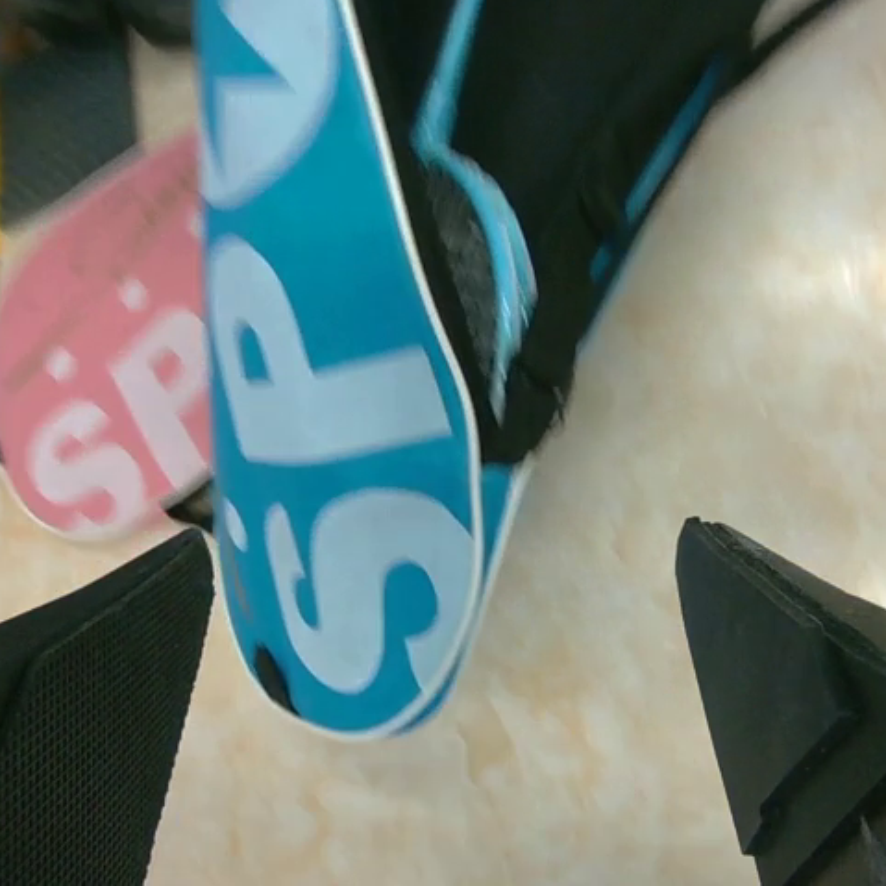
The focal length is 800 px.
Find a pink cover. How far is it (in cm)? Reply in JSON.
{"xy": [97, 348], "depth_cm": 52.1}
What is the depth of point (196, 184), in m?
0.508
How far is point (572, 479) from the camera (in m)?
0.412
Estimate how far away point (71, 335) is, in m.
0.532
